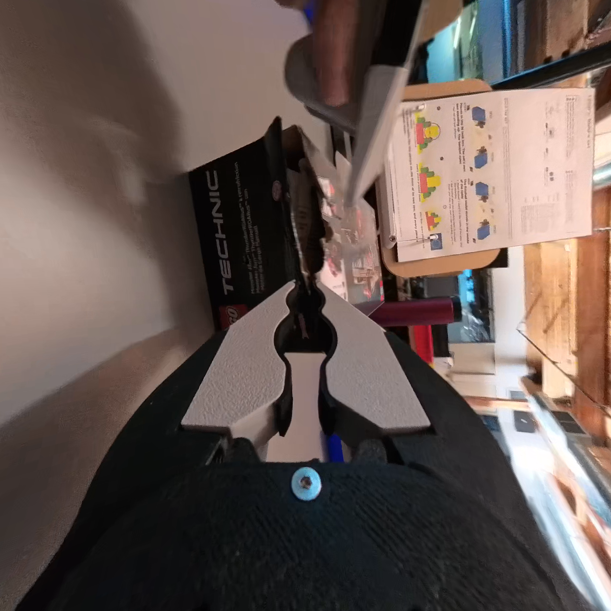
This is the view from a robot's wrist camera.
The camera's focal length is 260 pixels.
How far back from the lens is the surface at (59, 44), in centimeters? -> roughly 12.5 centimeters
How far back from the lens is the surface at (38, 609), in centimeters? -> roughly 3.9 centimeters
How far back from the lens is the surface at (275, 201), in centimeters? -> roughly 15.9 centimeters
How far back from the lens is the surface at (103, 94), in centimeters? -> roughly 14.1 centimeters
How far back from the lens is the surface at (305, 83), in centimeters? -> roughly 12.9 centimeters
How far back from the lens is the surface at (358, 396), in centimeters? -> roughly 7.1 centimeters
